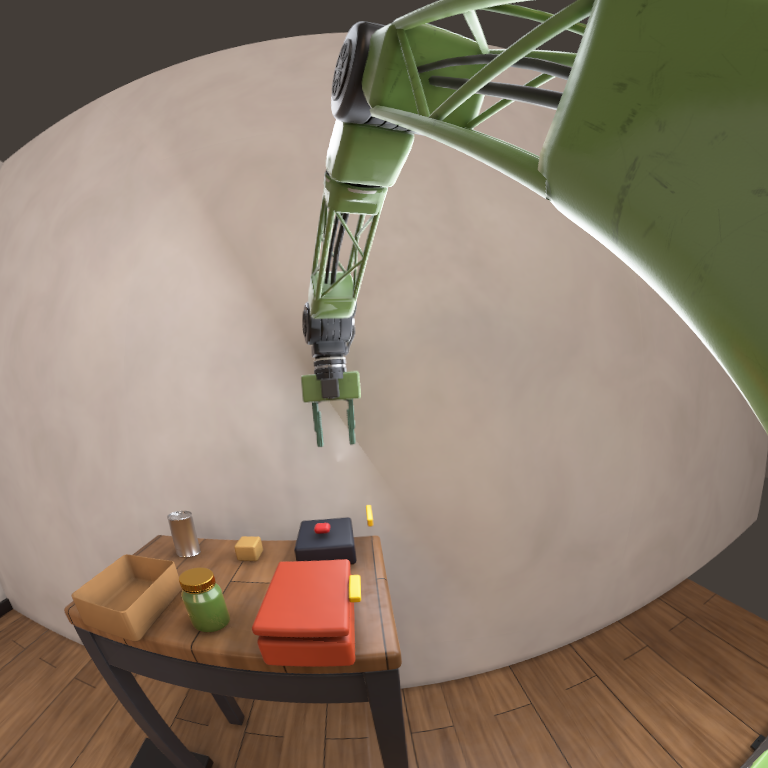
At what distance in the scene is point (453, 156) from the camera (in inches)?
35.02

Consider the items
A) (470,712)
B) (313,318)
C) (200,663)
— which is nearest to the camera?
(200,663)

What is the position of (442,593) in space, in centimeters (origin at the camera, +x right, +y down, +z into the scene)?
(18.1, 64.9, 87.4)

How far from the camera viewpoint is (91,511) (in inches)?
30.50

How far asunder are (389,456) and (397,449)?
2.8cm

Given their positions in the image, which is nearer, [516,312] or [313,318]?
[313,318]

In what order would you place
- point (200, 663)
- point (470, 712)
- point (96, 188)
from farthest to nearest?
point (96, 188)
point (470, 712)
point (200, 663)

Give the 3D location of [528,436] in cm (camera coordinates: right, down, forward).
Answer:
(42.3, 15.4, 89.8)

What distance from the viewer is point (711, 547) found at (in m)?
1.006

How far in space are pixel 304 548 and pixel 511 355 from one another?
2.389 ft

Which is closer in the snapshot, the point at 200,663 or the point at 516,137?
the point at 200,663

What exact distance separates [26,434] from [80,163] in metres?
1.161

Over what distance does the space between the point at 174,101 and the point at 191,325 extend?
3.407 feet

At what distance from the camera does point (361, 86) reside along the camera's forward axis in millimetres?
215

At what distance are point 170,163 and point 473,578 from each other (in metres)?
1.721

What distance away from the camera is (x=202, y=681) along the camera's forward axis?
0.314 m

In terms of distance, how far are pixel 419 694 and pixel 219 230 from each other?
1697 mm

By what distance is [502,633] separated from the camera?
0.892m

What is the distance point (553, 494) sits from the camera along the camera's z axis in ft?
2.971

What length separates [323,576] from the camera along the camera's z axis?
1.404 feet

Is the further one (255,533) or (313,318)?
(255,533)

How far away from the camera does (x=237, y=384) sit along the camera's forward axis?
0.831 metres

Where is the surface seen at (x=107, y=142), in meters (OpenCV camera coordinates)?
(-1.172, -1.024, 0.775)
